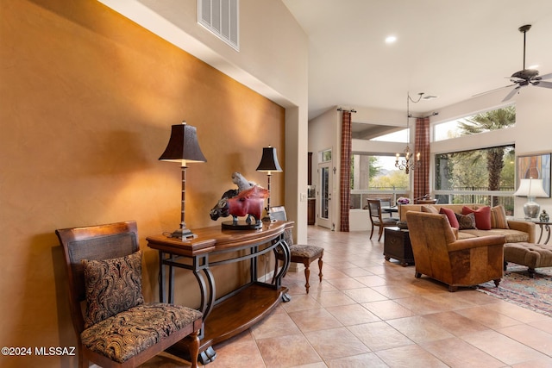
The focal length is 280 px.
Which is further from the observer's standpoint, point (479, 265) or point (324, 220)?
point (324, 220)

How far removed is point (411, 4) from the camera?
3.60m

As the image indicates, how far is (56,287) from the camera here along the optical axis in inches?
64.3

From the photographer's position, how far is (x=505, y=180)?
6.52 metres

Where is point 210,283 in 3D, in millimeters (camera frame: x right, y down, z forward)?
(-463, 711, 2016)

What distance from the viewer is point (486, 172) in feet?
23.0

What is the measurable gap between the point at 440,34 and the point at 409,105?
387 cm

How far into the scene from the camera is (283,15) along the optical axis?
3713mm

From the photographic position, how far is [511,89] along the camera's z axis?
634 cm

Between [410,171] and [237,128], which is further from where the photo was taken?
[410,171]

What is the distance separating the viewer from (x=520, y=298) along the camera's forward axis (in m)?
3.27

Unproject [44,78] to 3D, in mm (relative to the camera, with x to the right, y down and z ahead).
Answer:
(-1295, -588, 1587)

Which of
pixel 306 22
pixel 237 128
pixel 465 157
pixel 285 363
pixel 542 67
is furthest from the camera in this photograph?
pixel 465 157

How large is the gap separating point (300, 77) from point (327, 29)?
2.60 ft

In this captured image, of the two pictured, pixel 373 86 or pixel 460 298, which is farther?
pixel 373 86

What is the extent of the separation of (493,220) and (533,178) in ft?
4.19

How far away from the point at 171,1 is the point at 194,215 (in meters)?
1.73

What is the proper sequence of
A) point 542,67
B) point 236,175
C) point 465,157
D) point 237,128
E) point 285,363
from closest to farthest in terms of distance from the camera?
point 285,363 → point 236,175 → point 237,128 → point 542,67 → point 465,157

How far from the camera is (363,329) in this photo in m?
2.55

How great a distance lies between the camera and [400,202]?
6.54 m

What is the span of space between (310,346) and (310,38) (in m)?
4.25

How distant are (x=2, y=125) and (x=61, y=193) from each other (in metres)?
0.44

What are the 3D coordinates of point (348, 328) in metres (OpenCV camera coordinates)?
(0.65, 1.31, 2.56)
